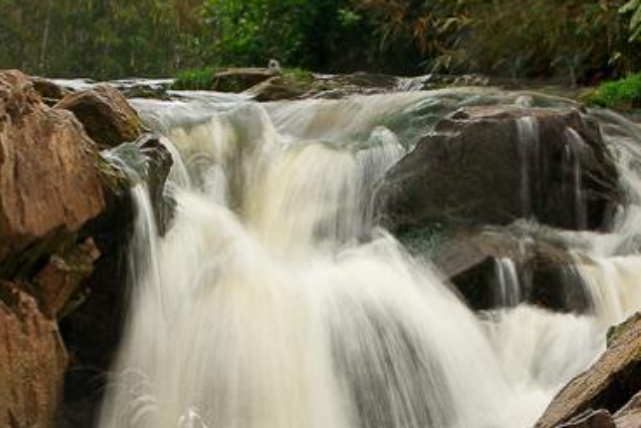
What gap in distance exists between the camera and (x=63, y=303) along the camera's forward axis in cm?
788

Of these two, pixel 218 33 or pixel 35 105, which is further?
pixel 218 33

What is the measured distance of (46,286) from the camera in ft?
25.4

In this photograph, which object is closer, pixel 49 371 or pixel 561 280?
pixel 49 371

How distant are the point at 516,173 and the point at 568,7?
493 cm

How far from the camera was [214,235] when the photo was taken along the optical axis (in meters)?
9.06

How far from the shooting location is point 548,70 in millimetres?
15600

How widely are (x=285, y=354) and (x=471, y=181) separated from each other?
213 cm

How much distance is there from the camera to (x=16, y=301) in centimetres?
749

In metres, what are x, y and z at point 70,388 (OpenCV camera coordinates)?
(-1.36, 0.95, 7.99)

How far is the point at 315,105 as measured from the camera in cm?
1212

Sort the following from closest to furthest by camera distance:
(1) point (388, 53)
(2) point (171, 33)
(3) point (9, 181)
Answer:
(3) point (9, 181) → (1) point (388, 53) → (2) point (171, 33)

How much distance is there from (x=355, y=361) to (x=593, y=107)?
482 cm

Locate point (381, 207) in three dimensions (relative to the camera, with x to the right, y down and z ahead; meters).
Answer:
(0.40, -0.04, 9.88)

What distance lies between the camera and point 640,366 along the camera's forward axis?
5.85 m

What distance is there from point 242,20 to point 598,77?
7204mm

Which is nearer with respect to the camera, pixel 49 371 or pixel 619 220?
pixel 49 371

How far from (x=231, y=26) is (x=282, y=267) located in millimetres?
12045

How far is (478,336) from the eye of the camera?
8.53 meters

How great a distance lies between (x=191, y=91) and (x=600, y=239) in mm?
6037

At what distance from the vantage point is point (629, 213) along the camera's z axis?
10098 mm

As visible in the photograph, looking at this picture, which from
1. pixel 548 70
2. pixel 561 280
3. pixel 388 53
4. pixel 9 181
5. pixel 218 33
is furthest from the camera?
pixel 218 33

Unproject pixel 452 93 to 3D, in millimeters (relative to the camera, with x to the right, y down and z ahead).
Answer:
(1078, -986, 12169)
